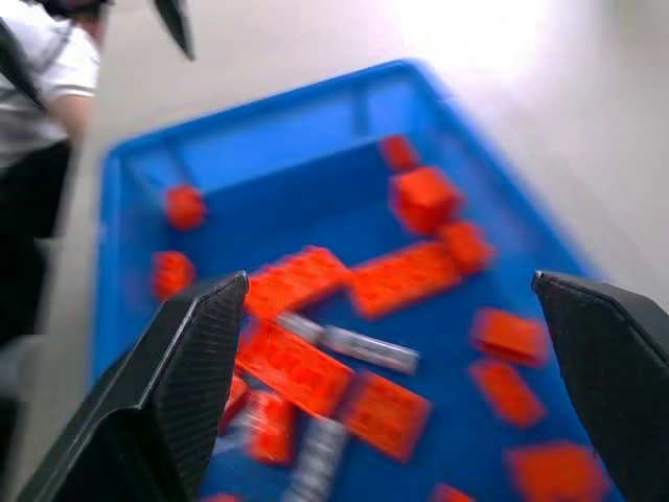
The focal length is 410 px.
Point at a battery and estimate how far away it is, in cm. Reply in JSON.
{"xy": [398, 358], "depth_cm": 21.5}
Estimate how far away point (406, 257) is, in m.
0.246
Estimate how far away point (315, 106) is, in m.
0.298
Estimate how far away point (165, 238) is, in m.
0.287
